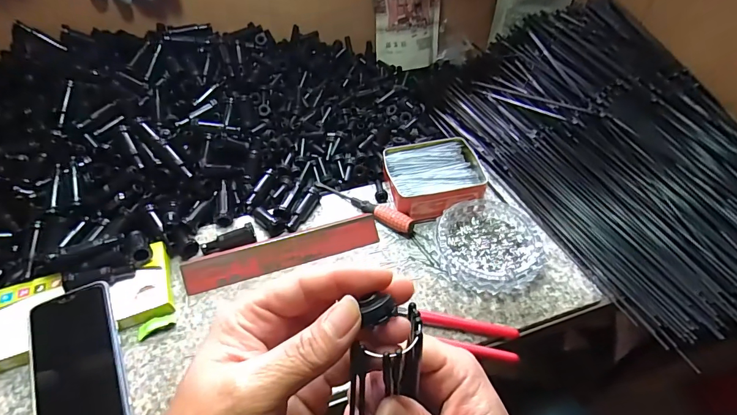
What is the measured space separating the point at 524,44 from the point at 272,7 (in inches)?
17.79

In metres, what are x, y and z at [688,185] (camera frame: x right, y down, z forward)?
(0.412, -0.029, 0.506)

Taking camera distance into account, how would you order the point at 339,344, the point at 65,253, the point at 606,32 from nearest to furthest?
the point at 339,344 → the point at 65,253 → the point at 606,32

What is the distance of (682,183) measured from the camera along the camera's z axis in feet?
1.671

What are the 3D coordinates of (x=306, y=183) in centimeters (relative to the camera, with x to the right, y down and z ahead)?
(-9.1, -3.5, 57.3)

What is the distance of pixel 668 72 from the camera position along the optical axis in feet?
1.928

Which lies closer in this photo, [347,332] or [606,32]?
[347,332]

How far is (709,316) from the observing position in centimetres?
42.0

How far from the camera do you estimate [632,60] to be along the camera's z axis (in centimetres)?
62.4

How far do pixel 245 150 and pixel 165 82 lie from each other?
0.165 m

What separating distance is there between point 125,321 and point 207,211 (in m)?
0.168

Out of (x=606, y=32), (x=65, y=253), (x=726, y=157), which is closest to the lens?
(x=65, y=253)

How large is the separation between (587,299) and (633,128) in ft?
0.949

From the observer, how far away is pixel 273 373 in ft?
0.502

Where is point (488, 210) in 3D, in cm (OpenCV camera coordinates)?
(15.5, 0.4, 50.7)

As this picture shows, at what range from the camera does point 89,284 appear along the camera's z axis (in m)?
0.424

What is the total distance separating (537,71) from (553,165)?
0.192 metres

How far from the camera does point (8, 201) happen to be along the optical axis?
494 millimetres

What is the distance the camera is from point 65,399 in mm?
365

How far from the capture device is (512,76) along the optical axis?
694 millimetres

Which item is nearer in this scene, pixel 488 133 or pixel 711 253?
pixel 711 253

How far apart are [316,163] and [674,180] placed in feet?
1.593

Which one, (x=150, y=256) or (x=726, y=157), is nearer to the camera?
(x=150, y=256)
